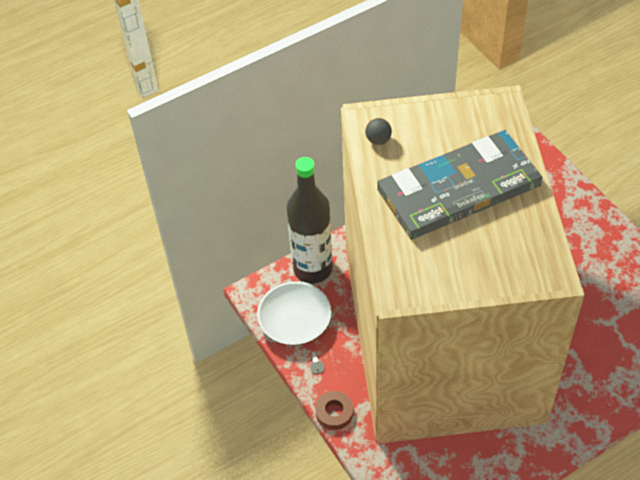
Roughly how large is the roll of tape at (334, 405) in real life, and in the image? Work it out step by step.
True span ≈ 6.8 cm
Opposite edges: (334, 391), (334, 429)
Apparent span = 429 - 391 = 38 px
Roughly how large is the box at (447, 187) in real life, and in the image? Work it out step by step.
True span ≈ 22.8 cm
Opposite edges: (391, 211), (525, 155)
Apparent span = √((525 - 391)² + (211 - 155)²) = 145 px
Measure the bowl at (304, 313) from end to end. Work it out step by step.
True span ≈ 13.0 cm
Opposite edges: (258, 313), (330, 313)
Apparent span = 330 - 258 = 72 px
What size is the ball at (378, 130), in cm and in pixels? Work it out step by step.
True span ≈ 4.0 cm
Opposite edges: (378, 118), (378, 144)
Apparent span = 144 - 118 = 26 px
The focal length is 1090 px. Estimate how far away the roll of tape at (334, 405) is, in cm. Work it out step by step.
Depth = focal length × true span / apparent span = 1090 × 6.8 / 38 = 195.1 cm
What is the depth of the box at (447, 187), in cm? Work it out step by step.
Depth = focal length × true span / apparent span = 1090 × 22.8 / 145 = 171.4 cm
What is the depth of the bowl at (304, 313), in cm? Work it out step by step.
Depth = focal length × true span / apparent span = 1090 × 13.0 / 72 = 196.8 cm
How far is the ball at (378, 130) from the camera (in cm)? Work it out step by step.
Depth = focal length × true span / apparent span = 1090 × 4.0 / 26 = 167.7 cm
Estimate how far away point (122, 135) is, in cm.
318.2
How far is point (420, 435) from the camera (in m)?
1.828
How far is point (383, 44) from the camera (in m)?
2.243
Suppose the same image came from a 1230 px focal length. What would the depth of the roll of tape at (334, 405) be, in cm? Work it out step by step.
Depth = focal length × true span / apparent span = 1230 × 6.8 / 38 = 220.1 cm
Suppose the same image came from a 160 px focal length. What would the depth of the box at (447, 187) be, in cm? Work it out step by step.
Depth = focal length × true span / apparent span = 160 × 22.8 / 145 = 25.2 cm
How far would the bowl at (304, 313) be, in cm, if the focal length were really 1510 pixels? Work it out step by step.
Depth = focal length × true span / apparent span = 1510 × 13.0 / 72 = 272.6 cm
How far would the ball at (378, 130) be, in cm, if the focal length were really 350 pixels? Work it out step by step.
Depth = focal length × true span / apparent span = 350 × 4.0 / 26 = 53.8 cm
